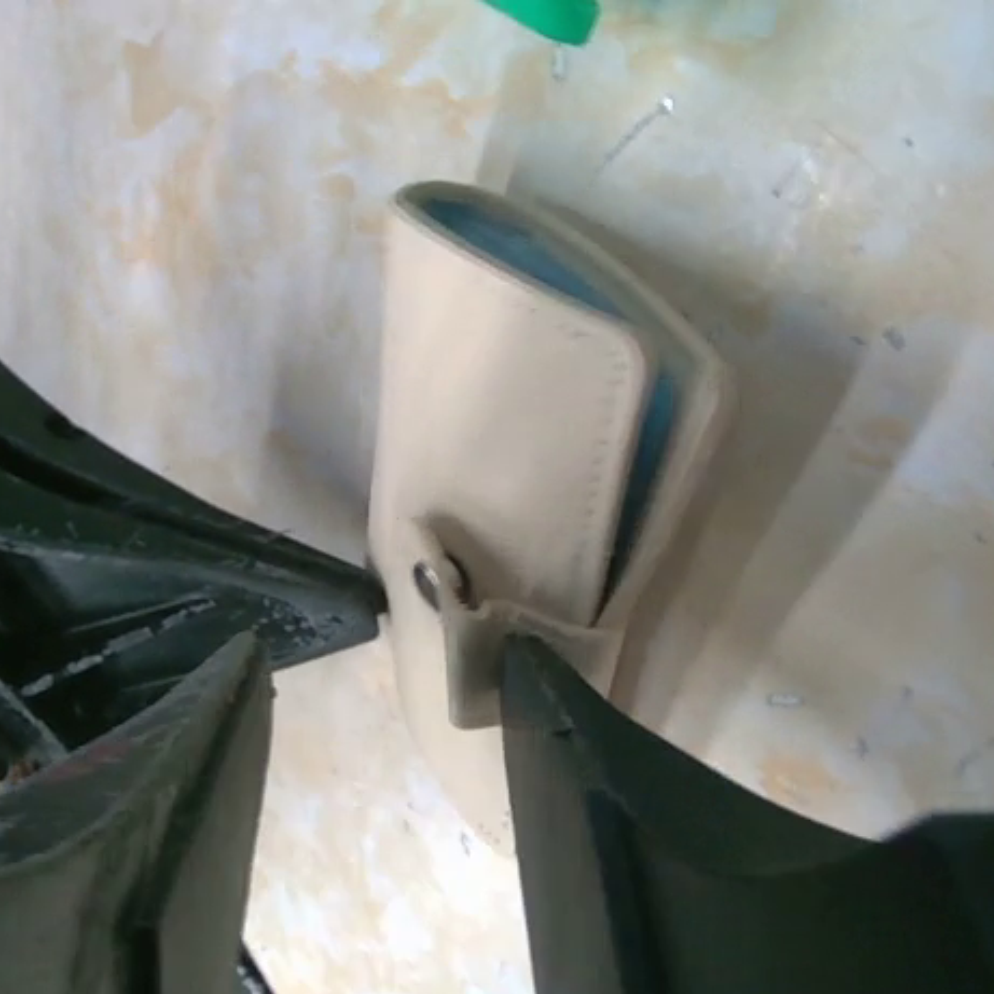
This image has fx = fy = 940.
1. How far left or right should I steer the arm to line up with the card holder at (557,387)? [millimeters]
Right: 24 mm.
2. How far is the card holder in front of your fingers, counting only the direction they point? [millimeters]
19 mm.
